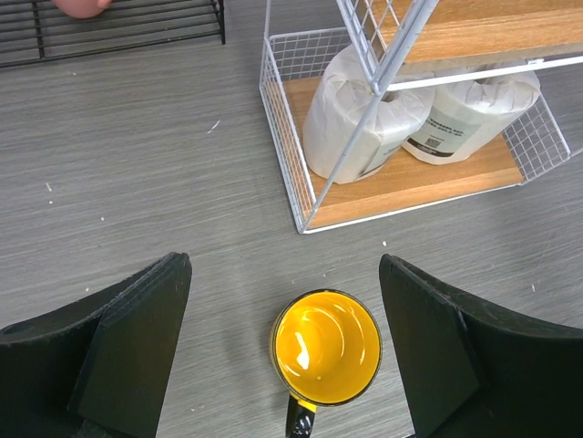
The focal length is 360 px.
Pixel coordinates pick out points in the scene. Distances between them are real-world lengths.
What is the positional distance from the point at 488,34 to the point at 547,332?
0.169m

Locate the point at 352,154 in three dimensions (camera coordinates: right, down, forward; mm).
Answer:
(56, -62, 338)

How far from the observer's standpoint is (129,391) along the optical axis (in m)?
0.094

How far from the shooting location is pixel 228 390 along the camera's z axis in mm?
335

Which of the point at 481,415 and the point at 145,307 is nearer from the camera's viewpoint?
the point at 481,415

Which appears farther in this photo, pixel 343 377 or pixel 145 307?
pixel 343 377

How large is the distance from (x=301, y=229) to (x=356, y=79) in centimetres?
15.7

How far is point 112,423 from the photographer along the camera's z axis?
0.086 meters

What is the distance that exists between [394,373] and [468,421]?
0.309 meters

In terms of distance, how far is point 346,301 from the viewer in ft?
0.972

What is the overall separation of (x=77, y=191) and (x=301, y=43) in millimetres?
332

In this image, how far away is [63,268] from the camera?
349 millimetres

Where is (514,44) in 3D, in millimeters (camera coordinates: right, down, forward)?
(113, -90, 180)

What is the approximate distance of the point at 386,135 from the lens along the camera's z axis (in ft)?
1.015

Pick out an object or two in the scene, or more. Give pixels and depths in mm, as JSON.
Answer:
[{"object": "white rolls", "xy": [335, 114], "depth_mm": 311}, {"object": "mug", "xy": [327, 347], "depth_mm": 341}]

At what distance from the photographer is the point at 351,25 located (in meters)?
0.186

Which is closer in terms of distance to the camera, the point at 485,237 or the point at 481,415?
the point at 481,415

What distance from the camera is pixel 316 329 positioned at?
345 mm
